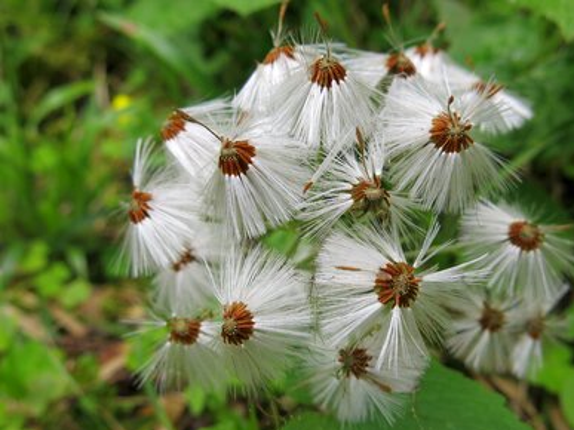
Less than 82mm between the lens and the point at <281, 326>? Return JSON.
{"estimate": false}
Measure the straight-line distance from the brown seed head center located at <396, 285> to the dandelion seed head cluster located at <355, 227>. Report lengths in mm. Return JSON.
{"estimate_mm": 14}
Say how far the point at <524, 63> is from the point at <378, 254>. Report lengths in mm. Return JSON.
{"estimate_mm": 130}
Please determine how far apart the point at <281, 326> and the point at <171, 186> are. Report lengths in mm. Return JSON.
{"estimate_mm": 40}
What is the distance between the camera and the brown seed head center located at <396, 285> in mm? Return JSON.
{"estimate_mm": 179}
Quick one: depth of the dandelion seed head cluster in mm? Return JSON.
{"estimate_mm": 185}
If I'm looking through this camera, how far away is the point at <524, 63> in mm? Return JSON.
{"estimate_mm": 293}
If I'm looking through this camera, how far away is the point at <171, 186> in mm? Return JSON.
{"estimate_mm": 207}
